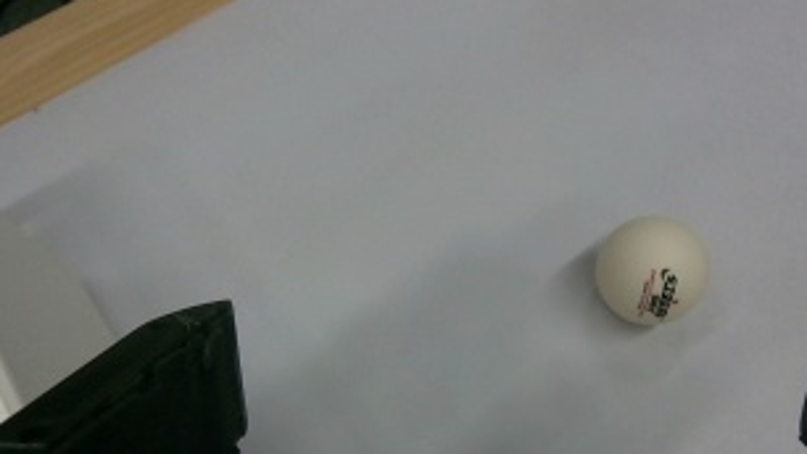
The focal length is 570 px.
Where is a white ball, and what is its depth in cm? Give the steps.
Position in the image: (652, 267)
Endpoints: (597, 270), (708, 270)
Size in the image = 708 - 597 = 111 px
Real size: about 3.8 cm
Depth = focal length * real size / size in the image = 570 * 3.8 / 111 = 19.5 cm
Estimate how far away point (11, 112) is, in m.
0.313
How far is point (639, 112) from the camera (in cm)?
26.7
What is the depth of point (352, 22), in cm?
29.9
